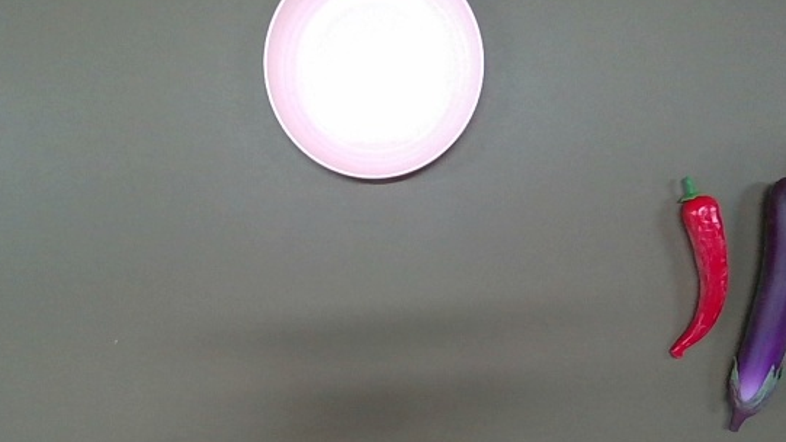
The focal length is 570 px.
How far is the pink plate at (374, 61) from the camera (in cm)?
51.0
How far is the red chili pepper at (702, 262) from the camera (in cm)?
55.8
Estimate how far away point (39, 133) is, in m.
0.54
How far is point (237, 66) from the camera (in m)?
0.53
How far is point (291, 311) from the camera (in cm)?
56.4
